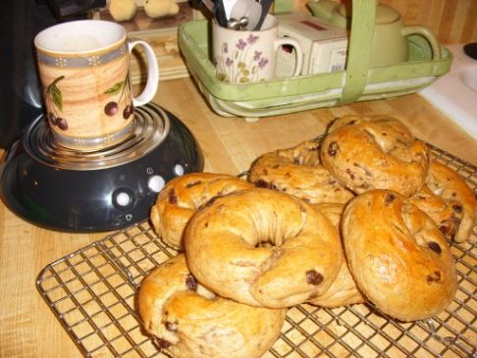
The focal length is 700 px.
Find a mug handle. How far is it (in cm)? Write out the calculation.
Location: (150, 74)
Edge pixels: (144, 41), (147, 102)
Span in pixels = sqrt((147 - 144)^2 + (102 - 41)^2) = 61 px
Physical span ≈ 5.7 cm
Distance from the camera = focal length * physical span / span in pixels = 700 * 5.7 / 61 = 65.4 cm
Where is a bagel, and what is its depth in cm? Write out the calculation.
Location: (263, 249)
Edge pixels: (185, 237), (340, 259)
Span in pixels = sqrt((340 - 185)^2 + (259 - 237)^2) = 157 px
Physical span ≈ 11.5 cm
Distance from the camera = focal length * physical span / span in pixels = 700 * 11.5 / 157 = 51.3 cm
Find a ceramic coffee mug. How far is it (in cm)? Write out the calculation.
Location: (90, 82)
Edge pixels: (80, 21), (100, 148)
Span in pixels = sqrt((100 - 80)^2 + (148 - 21)^2) = 129 px
Physical span ≈ 11.0 cm
Distance from the camera = focal length * physical span / span in pixels = 700 * 11.0 / 129 = 59.7 cm
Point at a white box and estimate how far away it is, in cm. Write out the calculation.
Location: (316, 42)
Edge pixels: (283, 16), (344, 67)
Span in pixels = sqrt((344 - 283)^2 + (67 - 16)^2) = 80 px
Physical span ≈ 8.8 cm
Distance from the camera = focal length * physical span / span in pixels = 700 * 8.8 / 80 = 77.0 cm
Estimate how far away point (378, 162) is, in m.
0.58
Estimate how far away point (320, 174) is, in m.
0.61
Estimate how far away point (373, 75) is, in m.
0.73
